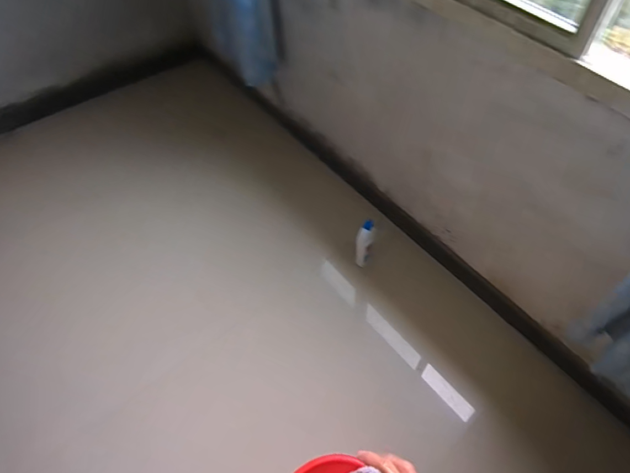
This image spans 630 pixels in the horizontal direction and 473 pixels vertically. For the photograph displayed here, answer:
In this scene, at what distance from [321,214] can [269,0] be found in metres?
1.32

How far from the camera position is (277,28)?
162.8 centimetres

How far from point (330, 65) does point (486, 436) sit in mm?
1424

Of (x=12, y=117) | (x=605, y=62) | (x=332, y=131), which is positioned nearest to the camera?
(x=605, y=62)

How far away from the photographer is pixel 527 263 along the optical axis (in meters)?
1.22

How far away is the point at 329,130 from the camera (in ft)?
5.87

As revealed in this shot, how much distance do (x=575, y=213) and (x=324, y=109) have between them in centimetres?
107.3

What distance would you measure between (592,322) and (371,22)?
1.04 meters

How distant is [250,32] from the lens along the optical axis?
155.5 cm

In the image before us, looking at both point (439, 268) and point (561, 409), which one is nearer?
point (561, 409)

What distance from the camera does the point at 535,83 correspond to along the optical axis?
0.92m

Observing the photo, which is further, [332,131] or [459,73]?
[332,131]

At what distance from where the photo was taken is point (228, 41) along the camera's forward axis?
175.9 cm

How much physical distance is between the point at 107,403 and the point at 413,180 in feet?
4.37

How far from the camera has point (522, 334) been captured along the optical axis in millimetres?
1318

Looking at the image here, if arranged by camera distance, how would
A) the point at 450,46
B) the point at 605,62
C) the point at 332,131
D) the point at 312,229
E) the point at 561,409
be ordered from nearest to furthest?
the point at 605,62 → the point at 450,46 → the point at 561,409 → the point at 332,131 → the point at 312,229

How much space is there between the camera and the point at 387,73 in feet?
4.38

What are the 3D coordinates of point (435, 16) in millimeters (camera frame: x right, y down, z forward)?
(320, -581, 1064)

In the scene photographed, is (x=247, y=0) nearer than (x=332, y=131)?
Yes

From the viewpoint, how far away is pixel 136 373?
1.55 metres

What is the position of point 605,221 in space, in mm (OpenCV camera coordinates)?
(711, -37, 929)

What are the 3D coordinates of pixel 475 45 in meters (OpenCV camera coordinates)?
(0.403, -0.478, 0.998)

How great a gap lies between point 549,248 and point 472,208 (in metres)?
0.29
